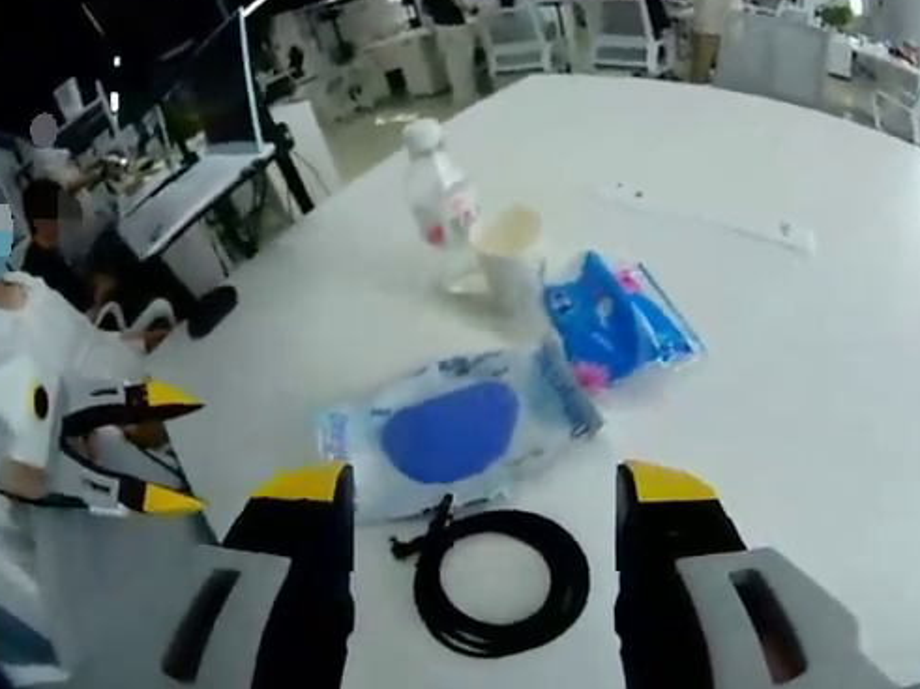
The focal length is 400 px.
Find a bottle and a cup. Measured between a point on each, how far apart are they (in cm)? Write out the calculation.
Bottle: pixel (443, 199), depth: about 33.8 cm
Cup: pixel (504, 244), depth: about 33.0 cm
Difference in the image plane: about 6.6 cm
Depth difference = 33.8 - 33.0 = 0.8 cm
Straight-line distance = sqrt(difference in the image plane^2 + depth difference^2) = sqrt(6.6^2 + 0.8^2) = 6.6 cm
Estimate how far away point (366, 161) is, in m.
2.924
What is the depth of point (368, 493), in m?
0.262
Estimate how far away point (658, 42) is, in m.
2.054
